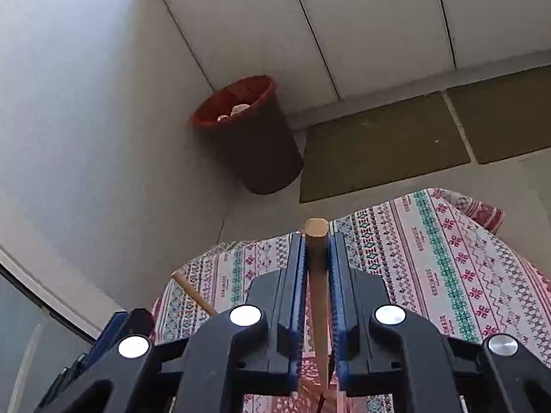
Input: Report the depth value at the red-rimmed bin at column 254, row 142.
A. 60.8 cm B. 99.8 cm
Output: B.
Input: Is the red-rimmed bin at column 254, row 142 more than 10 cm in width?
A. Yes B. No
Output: A.
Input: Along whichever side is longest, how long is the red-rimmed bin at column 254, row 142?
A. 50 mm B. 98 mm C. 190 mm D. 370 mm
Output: D.
